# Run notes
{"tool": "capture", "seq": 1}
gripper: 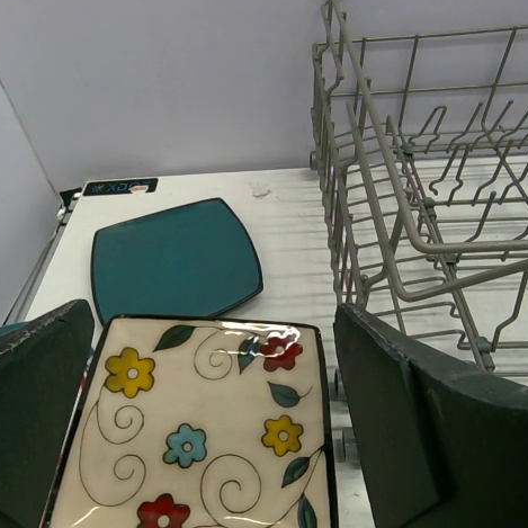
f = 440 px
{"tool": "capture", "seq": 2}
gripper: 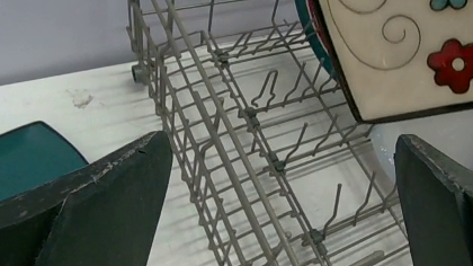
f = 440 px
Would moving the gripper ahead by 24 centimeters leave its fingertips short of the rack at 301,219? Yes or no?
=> no
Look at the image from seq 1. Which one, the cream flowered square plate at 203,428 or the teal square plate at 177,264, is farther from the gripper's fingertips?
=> the teal square plate
